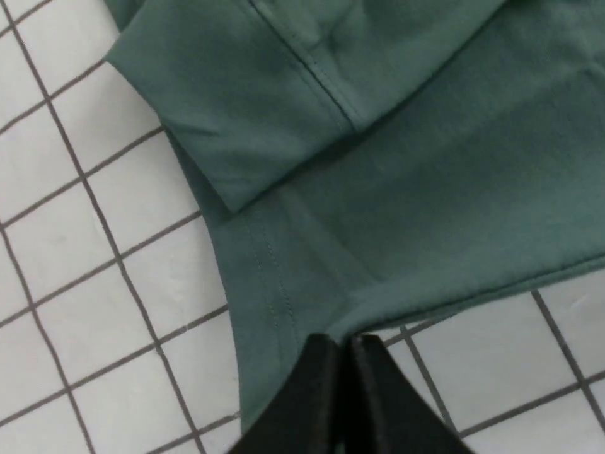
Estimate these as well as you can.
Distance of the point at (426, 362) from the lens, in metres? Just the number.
0.206
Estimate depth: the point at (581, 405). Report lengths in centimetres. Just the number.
19.0
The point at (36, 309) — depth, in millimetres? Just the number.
256
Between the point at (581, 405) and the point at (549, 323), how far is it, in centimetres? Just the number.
3.0
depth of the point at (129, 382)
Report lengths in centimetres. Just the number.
24.1
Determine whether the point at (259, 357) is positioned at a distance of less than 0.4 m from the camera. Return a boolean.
true
